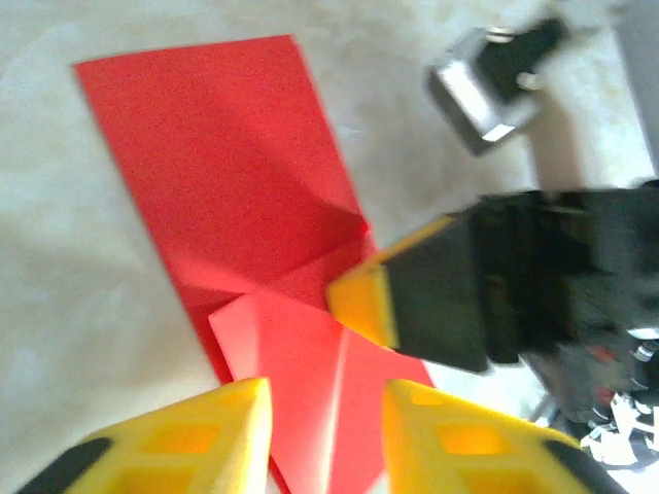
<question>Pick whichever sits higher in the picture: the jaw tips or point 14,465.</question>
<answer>The jaw tips.</answer>
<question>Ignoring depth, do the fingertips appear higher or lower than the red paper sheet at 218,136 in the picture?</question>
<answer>Lower.</answer>
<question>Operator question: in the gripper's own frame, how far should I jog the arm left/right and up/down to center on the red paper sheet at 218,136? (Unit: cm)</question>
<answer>4.3 to the left, 4.2 up</answer>
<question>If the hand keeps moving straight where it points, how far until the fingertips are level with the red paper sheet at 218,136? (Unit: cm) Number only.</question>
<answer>9.7</answer>
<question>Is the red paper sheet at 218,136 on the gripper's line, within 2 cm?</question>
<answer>Nope.</answer>
